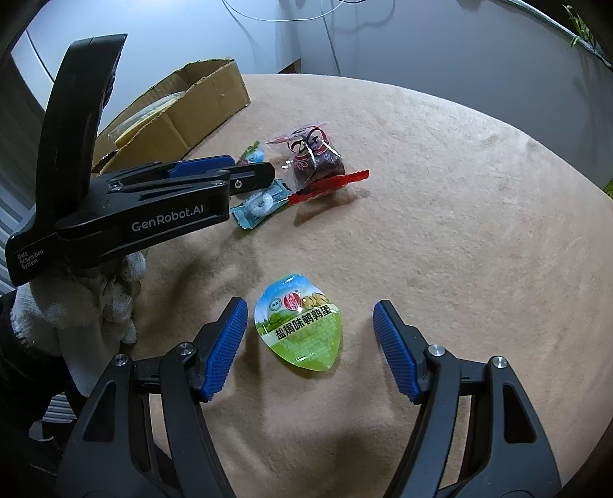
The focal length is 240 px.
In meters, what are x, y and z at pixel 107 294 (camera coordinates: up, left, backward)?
(-0.031, 0.120, -0.101)

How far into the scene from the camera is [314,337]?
0.345 feet

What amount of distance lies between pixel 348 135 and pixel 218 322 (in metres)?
0.177

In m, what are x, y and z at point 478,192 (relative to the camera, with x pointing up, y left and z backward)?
(0.038, -0.130, -0.143)

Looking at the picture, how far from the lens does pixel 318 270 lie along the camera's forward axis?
14.1cm

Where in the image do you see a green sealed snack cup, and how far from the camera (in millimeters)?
(301, 326), 107 millimeters

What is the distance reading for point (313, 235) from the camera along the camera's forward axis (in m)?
0.152

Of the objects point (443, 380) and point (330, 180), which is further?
point (330, 180)

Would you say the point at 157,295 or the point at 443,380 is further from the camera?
the point at 157,295

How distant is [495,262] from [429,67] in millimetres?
594

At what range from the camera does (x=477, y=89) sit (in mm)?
390

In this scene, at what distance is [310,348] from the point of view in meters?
0.104

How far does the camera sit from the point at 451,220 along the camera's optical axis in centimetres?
13.9

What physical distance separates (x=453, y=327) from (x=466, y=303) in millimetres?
17

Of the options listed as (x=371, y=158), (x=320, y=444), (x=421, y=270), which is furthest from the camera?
(x=371, y=158)

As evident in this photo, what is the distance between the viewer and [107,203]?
7.2cm

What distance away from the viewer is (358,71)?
558 mm

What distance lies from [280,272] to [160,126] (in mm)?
184
